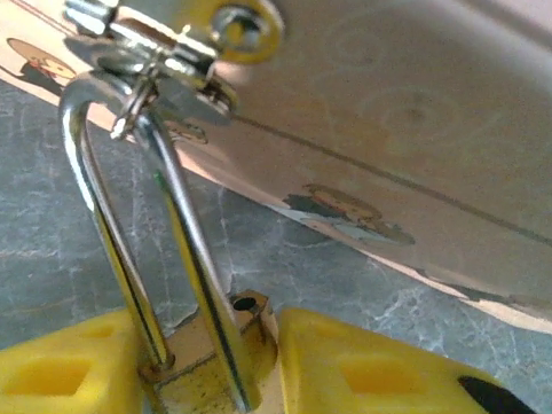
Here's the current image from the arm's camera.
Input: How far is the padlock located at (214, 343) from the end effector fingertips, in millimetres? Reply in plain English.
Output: The padlock located at (214, 343) lies roughly 18 mm from the fingertips.
